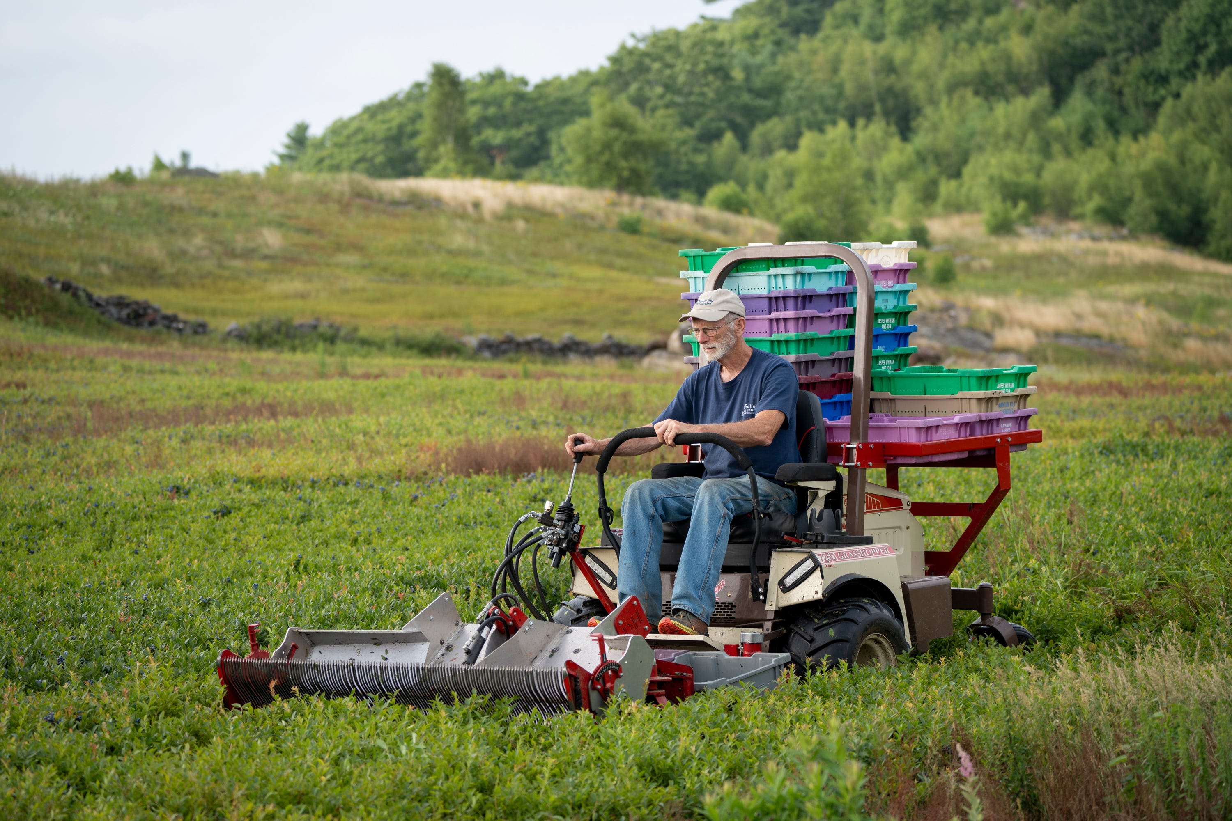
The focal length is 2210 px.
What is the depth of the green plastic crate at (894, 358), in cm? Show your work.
Endpoints: (872, 354), (917, 351)
Physical size ~ 30.0 cm
Apparent size = sqrt((917 - 872)**2 + (354 - 351)**2) = 45 px
Depth = focal length * physical size / apparent size = 2210 * 30.0 / 45 = 1473.3 cm
